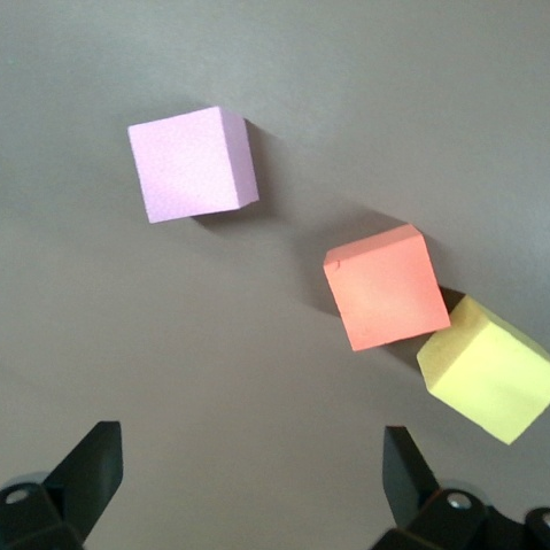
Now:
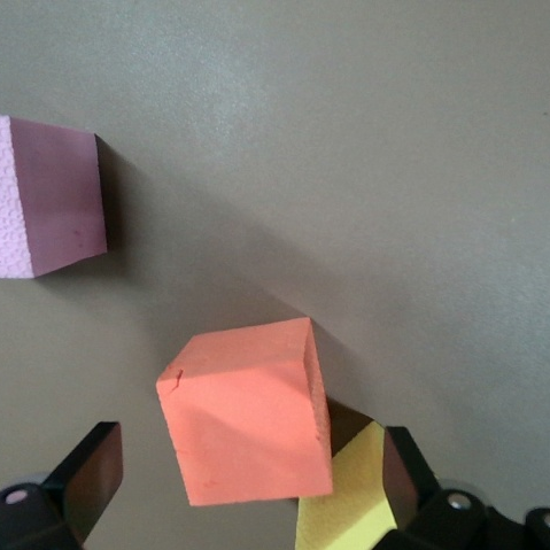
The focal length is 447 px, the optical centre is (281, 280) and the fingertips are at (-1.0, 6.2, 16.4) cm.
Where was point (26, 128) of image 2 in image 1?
[225, 113]
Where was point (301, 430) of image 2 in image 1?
[425, 284]
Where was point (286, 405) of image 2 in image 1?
[413, 269]
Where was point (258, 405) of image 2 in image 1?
[394, 272]
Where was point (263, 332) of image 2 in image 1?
[382, 235]
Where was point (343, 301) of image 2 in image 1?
[434, 208]
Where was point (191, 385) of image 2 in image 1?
[347, 264]
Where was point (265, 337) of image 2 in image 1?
[385, 237]
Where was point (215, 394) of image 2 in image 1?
[364, 269]
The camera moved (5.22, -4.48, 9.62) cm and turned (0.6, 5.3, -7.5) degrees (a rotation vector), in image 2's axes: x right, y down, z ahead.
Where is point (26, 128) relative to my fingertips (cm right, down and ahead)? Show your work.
Same point in image 1: (225, 113)
Lens distortion: small
Without the rotation = (225, 113) rotated by (-0.6, -5.3, 7.5) degrees = (205, 107)
Disparity in x = 205 - 26 = 179 px
Pixels from centre = 205 - 281 = -76 px
Depth = (focal length * move right - pixels from centre * move ahead) / disparity = (447 * 5.22 - (-76) * 9.62) / 179 = (2333.34 - (-731.12)) / 179 = 3064.46 / 179 = 17.1 cm
Right of the camera: about -9.9 cm
Down from the camera: about -5.9 cm
From the fingertips = (right, down, depth) - fingertips = (-9.9, -5.9, 17.1) - (-1.0, 6.2, 16.4) = (-8.9, -12.1, 0.7) cm
Between the fingers? no
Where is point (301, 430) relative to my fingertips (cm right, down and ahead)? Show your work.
Same point in image 1: (425, 284)
Lens distortion: small
Without the rotation = (425, 284) rotated by (-0.6, -5.3, 7.5) degrees = (379, 304)
Disparity in y = 304 - 430 = -126 px
Pixels from centre = 304 - 280 = 24 px
Depth = (focal length * move down - pixels from centre * move ahead) / disparity = (447 * (-4.48) - 24 * 9.62) / (-126) = (-2002.56 - 230.88) / (-126) = -2233.44 / (-126) = 17.7 cm
Right of the camera = (x - centre x) * depth / focal length = (301 - 281) * 17.7 / 447 = 0.8 cm
Down from the camera = (y - centre y) * depth / focal length = (430 - 280) * 17.7 / 447 = 5.9 cm
From the fingertips = (right, down, depth) - fingertips = (0.8, 5.9, 17.7) - (-1.0, 6.2, 16.4) = (1.8, -0.3, 1.3) cm
Between the fingers? maybe
